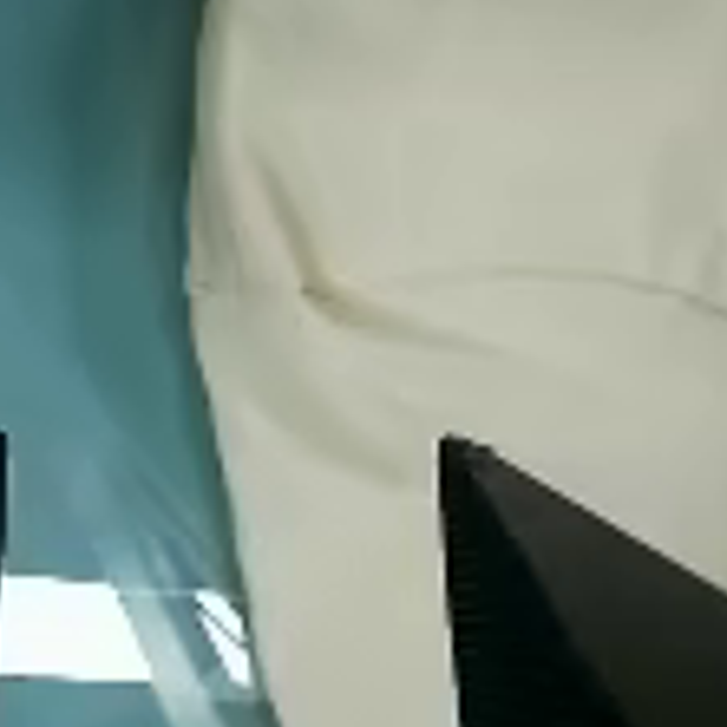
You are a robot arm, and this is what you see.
distance camera to the point at (311, 507) (inches): 10.7
lens-to-point at (671, 140) distance (inches): 11.2
the point at (16, 225) depth (inches): 8.5
the point at (533, 383) distance from lens (inches): 11.4
